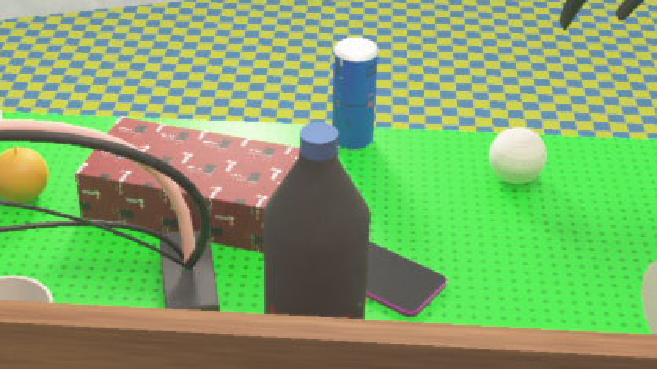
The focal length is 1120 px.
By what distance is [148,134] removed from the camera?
1.312m

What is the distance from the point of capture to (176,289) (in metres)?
1.143

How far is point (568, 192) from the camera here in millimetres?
1346

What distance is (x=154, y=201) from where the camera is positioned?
123.6 cm

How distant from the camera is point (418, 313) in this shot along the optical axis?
1160 mm

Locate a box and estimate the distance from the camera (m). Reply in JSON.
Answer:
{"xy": [200, 156], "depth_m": 1.277}

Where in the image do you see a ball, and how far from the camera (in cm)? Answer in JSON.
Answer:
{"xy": [517, 156], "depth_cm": 131.4}

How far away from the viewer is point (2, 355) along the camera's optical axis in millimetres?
685

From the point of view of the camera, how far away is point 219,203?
1.212 m

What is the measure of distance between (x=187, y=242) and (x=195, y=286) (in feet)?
0.153

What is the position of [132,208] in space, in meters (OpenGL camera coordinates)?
(-0.220, -0.026, -1.250)

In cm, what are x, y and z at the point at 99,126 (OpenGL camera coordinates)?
(-29.6, 7.5, -144.0)

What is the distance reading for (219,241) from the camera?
1.243 metres
